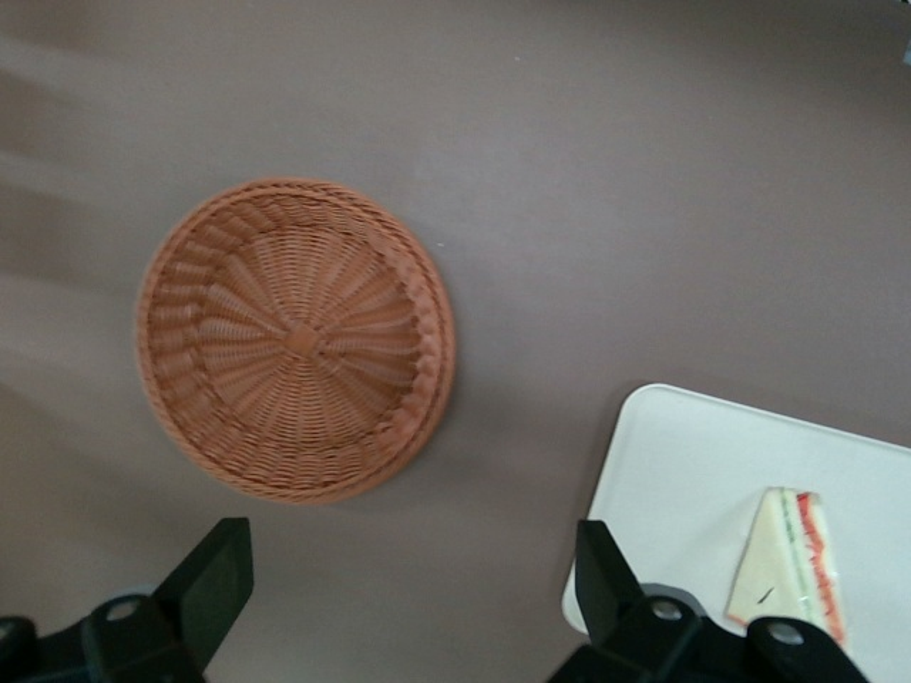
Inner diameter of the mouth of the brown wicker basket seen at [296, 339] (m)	0.273 metres
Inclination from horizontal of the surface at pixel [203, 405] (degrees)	51°
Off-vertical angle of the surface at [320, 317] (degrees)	88°
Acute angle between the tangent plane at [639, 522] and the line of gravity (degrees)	89°
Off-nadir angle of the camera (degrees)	7°
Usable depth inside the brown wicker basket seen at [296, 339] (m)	0.044 metres
